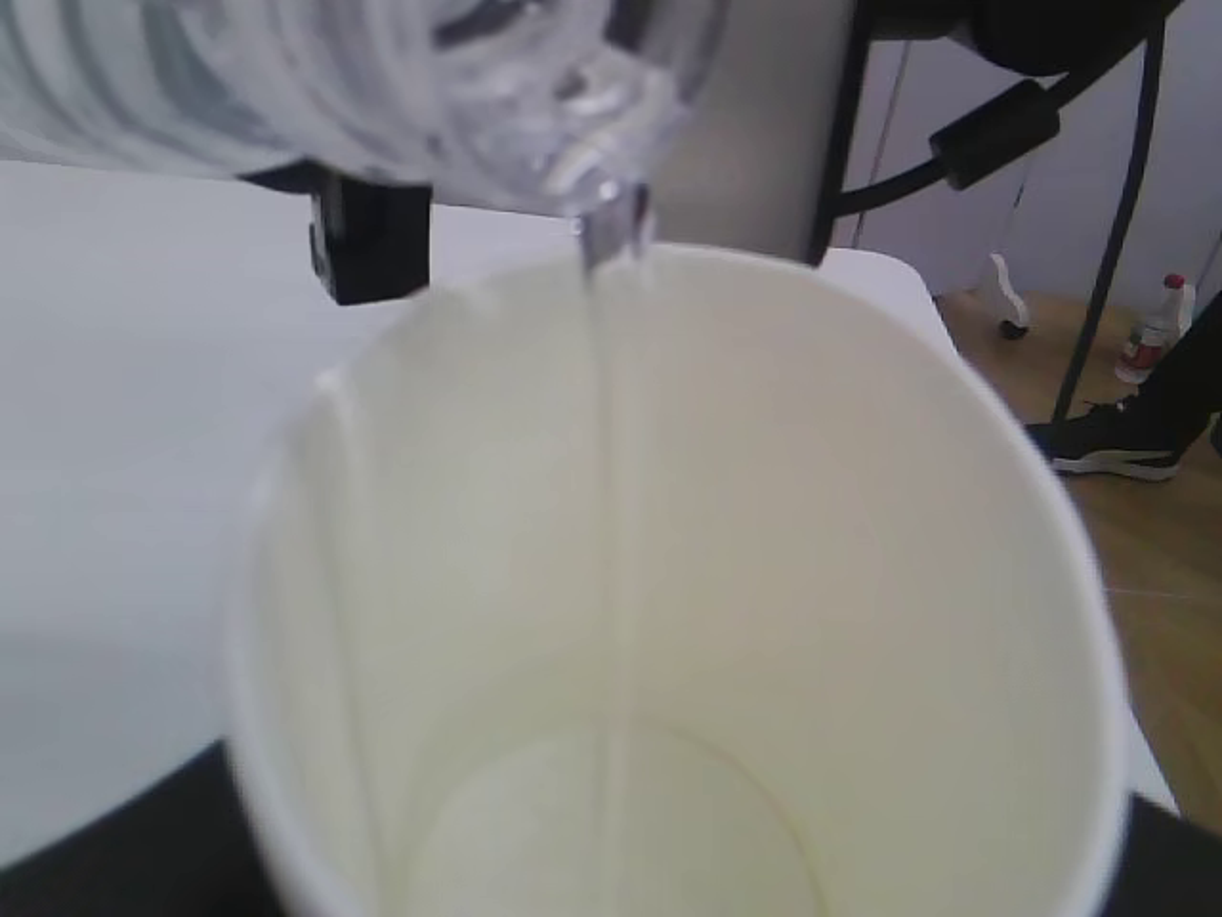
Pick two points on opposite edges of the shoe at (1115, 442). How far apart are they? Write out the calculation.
Actual size ≈ 14.2 cm
Opposite edges: (1113, 471), (1119, 401)
Size in pixels = √((1119 - 1113)² + (471 - 401)²) = 70 px
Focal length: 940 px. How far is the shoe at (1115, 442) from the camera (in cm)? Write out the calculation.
Distance from the camera = focal length × actual size / size in pixels = 940 × 14.2 / 70 = 190.7 cm
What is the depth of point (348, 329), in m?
0.424
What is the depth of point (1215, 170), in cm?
214.9
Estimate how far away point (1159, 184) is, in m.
2.171
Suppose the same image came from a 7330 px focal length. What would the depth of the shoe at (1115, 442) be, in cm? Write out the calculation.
Distance from the camera = focal length × actual size / size in pixels = 7330 × 14.2 / 70 = 1486.9 cm
